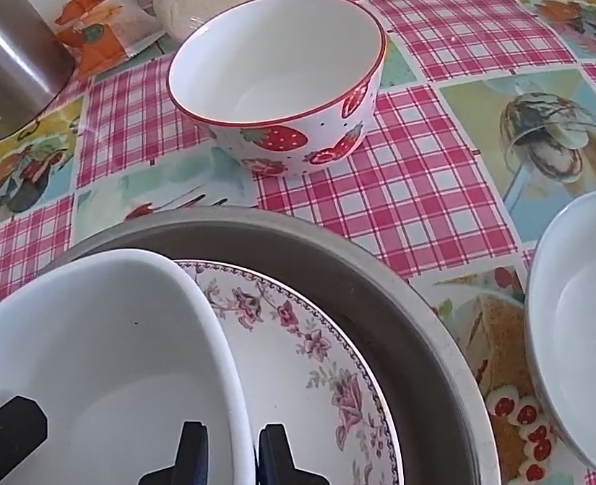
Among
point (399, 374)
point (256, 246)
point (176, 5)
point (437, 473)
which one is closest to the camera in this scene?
point (437, 473)

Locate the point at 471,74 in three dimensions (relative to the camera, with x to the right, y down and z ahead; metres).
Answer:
(0.117, -0.114, 0.266)

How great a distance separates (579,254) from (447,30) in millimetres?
207

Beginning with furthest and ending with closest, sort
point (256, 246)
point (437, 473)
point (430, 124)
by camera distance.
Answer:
1. point (430, 124)
2. point (256, 246)
3. point (437, 473)

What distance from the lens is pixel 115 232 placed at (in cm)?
18.6

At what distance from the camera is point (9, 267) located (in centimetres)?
26.4

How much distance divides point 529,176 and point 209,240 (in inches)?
6.85

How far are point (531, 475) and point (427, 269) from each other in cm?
10.5

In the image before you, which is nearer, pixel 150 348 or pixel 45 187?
pixel 150 348

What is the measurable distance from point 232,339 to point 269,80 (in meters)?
0.177

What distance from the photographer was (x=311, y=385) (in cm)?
15.3

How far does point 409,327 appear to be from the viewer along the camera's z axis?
13.8cm

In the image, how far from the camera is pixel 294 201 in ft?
0.789

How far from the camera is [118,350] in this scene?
14.4 cm

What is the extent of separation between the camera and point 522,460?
0.508ft

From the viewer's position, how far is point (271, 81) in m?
0.274

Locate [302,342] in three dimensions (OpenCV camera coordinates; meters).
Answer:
(0.002, 0.035, 0.155)

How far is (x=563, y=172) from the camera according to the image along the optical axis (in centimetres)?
21.8

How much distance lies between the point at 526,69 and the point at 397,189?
144 mm

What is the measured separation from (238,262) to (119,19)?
28.6cm

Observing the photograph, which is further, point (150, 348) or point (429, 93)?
point (429, 93)

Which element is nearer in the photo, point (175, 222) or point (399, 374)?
point (399, 374)

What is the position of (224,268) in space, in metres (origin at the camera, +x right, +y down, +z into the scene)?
(-0.028, 0.010, 0.165)
